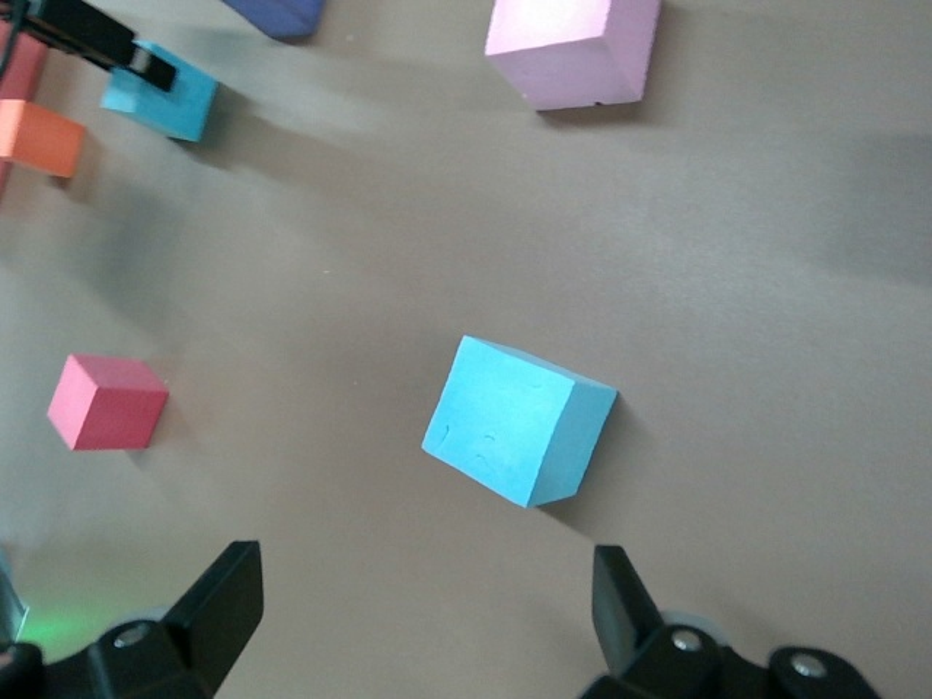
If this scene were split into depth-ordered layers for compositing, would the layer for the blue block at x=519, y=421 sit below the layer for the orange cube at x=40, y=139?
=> No.
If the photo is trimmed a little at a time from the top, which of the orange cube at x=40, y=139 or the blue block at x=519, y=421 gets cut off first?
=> The orange cube.
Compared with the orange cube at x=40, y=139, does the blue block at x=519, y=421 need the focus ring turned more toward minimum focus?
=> Yes.
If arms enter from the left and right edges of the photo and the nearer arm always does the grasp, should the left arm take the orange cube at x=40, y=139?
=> Yes.
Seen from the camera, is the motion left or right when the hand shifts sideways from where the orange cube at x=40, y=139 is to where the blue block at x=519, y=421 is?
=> Right.
